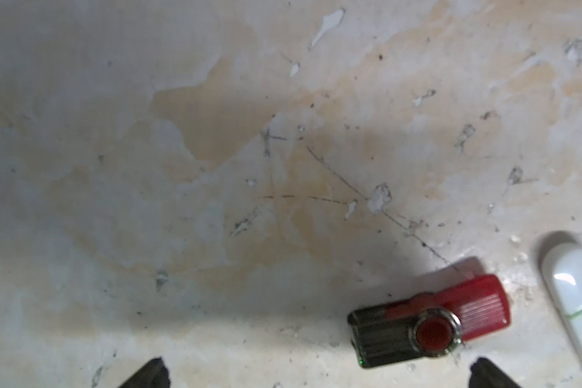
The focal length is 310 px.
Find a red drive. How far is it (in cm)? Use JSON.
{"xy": [416, 327], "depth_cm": 10.6}
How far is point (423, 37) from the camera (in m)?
0.098
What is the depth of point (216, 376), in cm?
12.6
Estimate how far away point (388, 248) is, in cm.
11.2
